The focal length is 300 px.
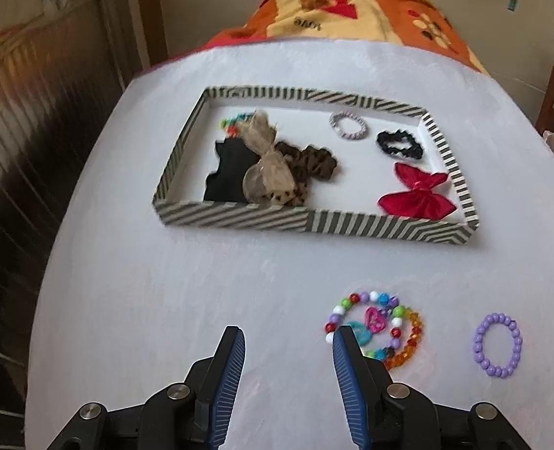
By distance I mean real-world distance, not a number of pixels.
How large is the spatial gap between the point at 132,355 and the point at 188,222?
136 mm

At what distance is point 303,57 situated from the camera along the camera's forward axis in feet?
1.487

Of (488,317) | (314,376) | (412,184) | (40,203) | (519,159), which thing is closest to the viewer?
(314,376)

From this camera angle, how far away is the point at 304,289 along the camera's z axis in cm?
25.4

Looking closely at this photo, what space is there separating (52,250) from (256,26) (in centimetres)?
52.7

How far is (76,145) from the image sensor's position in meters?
0.457

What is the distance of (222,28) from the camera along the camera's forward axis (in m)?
0.709

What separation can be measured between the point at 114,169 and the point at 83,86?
0.288 m

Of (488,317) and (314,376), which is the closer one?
(314,376)

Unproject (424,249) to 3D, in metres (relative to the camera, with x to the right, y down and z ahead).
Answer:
(0.152, 0.022, 0.282)

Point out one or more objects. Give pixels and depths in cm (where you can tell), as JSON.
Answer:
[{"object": "red bow", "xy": [417, 196], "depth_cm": 30.0}, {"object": "multicoloured bead bracelets", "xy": [375, 328]}, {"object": "striped tray", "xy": [241, 215], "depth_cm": 27.3}]

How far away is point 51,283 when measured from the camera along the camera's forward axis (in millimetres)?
245

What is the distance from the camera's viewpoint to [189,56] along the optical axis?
17.95 inches

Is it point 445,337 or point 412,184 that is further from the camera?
point 412,184

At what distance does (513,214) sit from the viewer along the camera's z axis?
32.4 cm

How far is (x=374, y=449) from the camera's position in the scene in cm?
5.7

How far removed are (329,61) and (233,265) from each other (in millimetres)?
387

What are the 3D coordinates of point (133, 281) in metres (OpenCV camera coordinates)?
(-0.134, 0.049, 0.253)
